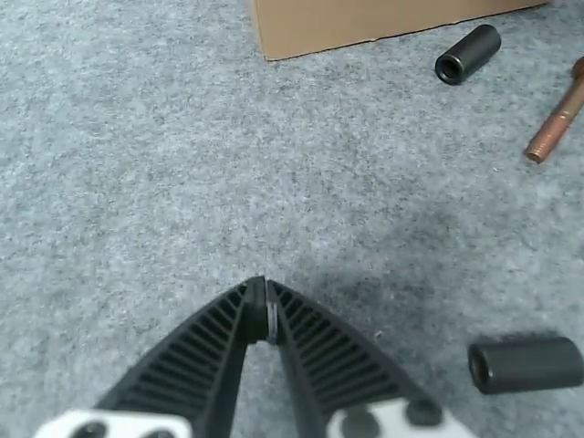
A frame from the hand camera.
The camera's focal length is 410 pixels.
1. what depth is the spot at x=460, y=230 at
Measure in millimeters. Just the number.
188
2. Estimate the distance between the camera and the spot at x=402, y=417. Measure in millimeters. Just the number.
73
3. Camera distance of the spot at x=169, y=297? Measure in millimeters. Just the number.
182
4. What distance separates the spot at x=200, y=70 from the camera? Measure in millimeters. Just the number.
247
